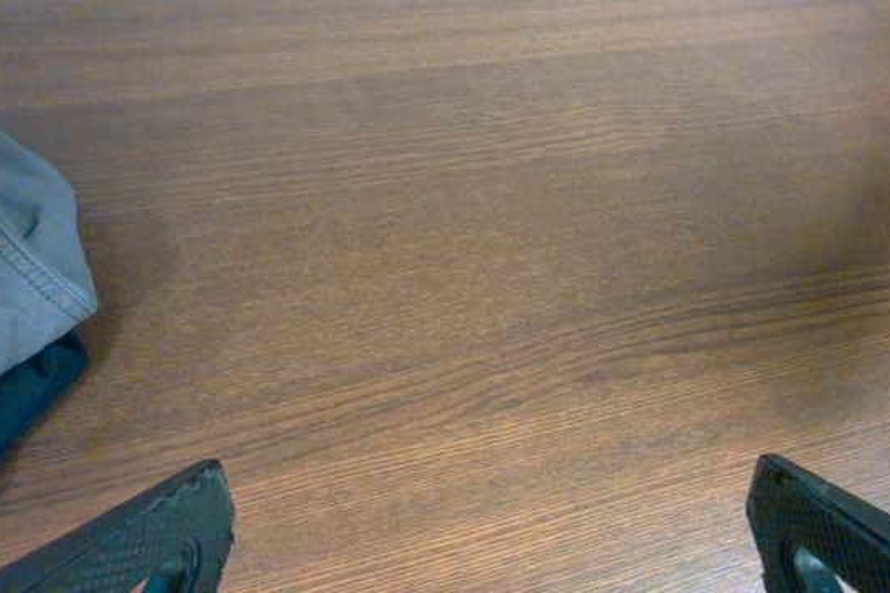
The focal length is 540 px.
what sideways move puts the gripper in line with the grey cloth at [14, 270]?
Left by 22.6 cm.
How far in front of the tool tip does the grey cloth at [14, 270] sit along the tool axis, ignoring sideways offset?
15.7 cm.
